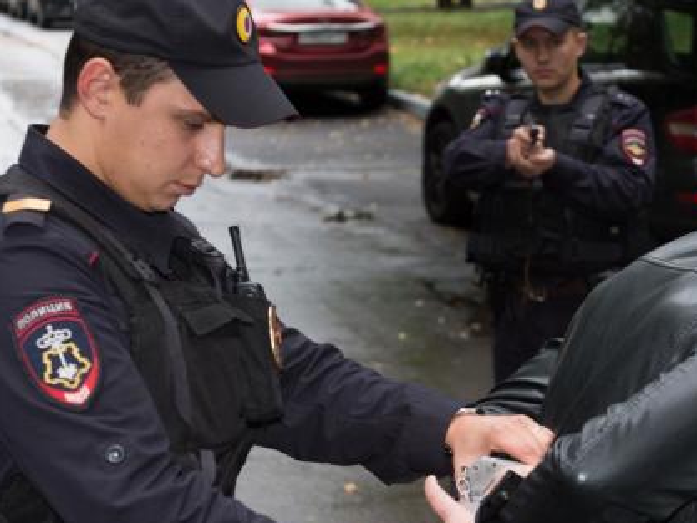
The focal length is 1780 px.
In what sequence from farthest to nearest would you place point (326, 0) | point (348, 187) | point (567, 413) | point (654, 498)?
point (326, 0) → point (348, 187) → point (567, 413) → point (654, 498)

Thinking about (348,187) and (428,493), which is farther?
(348,187)

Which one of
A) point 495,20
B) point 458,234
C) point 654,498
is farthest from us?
point 495,20

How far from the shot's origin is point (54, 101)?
22.0m

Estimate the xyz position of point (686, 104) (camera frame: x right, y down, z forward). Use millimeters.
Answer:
(2027, -944, 10626)

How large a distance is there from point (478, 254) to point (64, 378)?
3.97 metres

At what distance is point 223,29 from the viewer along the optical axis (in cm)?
231

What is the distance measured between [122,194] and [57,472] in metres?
0.43

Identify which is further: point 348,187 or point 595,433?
point 348,187

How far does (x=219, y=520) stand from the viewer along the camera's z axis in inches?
86.5

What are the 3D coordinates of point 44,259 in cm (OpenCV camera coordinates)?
(-38, 0, 224)

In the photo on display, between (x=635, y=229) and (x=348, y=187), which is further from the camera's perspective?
(x=348, y=187)

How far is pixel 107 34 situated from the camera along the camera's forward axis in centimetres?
229

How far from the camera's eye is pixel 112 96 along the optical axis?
2.34 metres

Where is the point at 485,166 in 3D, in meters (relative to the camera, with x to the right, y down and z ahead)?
(0.46, -0.32, 5.98)

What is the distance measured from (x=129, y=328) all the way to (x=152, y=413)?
140 millimetres

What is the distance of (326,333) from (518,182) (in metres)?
4.08

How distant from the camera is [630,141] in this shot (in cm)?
598

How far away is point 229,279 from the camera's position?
2.61 m

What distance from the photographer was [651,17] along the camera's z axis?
36.3ft

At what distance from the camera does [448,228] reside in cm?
1362

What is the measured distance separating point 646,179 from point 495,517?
155 inches

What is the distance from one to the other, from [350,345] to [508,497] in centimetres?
750
